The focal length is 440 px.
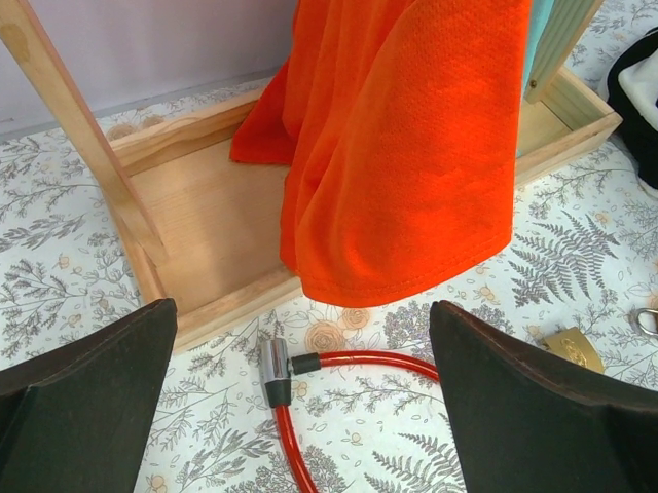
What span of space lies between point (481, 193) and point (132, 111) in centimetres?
52.2

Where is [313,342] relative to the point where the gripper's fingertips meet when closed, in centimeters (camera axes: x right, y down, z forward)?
(-0.7, 7.4, 28.5)

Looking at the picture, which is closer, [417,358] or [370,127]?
[370,127]

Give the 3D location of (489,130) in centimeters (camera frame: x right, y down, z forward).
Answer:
(5.6, -4.0, 15.6)

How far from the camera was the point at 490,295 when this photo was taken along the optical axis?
47.1cm

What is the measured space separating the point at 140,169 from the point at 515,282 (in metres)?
0.44

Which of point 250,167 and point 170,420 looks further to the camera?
point 250,167

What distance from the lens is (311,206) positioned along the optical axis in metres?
0.23

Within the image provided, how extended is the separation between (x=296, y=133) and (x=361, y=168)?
33.1 cm

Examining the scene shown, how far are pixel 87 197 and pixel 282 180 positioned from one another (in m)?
0.22

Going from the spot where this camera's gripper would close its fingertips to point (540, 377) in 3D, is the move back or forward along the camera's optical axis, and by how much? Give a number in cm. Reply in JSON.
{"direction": "back", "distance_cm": 6.4}

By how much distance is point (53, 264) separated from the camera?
45.1 centimetres

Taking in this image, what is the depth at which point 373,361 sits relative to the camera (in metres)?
0.42

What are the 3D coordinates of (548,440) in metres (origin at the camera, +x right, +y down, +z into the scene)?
(0.039, 0.034, 0.079)

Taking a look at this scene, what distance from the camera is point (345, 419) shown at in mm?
402

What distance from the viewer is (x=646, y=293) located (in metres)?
0.49

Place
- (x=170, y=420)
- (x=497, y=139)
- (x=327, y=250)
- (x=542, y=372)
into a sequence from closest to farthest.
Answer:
(x=542, y=372), (x=497, y=139), (x=327, y=250), (x=170, y=420)

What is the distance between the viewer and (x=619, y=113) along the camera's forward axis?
56.2 cm

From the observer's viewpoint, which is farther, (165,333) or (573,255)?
(573,255)

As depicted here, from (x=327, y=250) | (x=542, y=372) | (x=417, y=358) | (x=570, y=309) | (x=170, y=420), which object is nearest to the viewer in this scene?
(x=542, y=372)

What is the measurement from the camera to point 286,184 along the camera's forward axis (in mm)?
447

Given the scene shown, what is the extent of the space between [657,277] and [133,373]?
0.56m

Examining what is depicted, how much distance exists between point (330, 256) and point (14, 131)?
0.52 metres

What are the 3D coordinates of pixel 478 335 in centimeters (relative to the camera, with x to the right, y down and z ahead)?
(3.7, 2.2, 11.1)

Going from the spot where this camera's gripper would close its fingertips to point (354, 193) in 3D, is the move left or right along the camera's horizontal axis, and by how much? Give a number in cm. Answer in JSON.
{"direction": "right", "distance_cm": 1.9}

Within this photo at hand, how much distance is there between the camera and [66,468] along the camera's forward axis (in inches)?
3.15

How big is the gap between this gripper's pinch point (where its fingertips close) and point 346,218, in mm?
57
